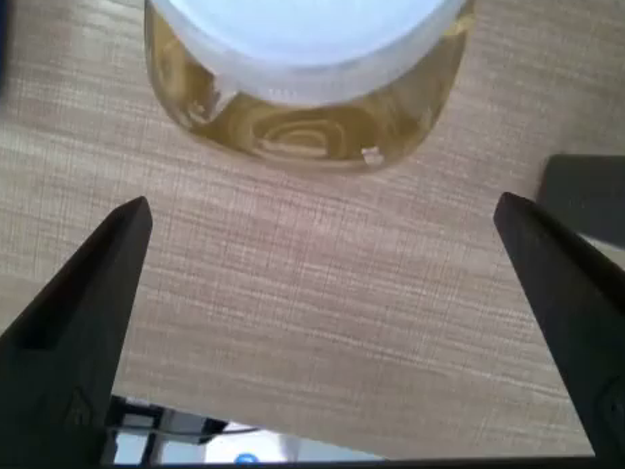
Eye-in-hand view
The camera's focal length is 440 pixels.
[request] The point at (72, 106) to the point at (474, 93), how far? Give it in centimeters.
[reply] Roughly 20.1cm.
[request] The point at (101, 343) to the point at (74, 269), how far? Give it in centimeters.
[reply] Roughly 1.7cm.
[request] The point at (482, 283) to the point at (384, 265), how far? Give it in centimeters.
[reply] Roughly 5.4cm.
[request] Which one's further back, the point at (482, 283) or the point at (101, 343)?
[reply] The point at (482, 283).
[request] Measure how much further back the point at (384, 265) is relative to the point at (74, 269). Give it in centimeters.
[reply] Roughly 14.5cm.
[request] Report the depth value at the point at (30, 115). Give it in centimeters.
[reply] Roughly 21.4cm.
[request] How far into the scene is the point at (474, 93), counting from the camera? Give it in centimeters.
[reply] Roughly 22.2cm.
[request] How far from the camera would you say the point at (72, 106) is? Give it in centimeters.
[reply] Roughly 21.5cm.
